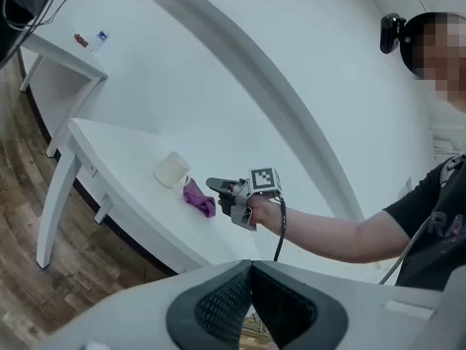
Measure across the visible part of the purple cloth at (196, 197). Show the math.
Actual span ≈ 16.2 cm
Opposite edges: (185, 186), (215, 214)
Apparent span = √((215 - 185)² + (214 - 186)²) = 41 px
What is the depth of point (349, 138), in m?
0.81
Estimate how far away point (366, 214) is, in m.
0.98
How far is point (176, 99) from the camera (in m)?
0.73
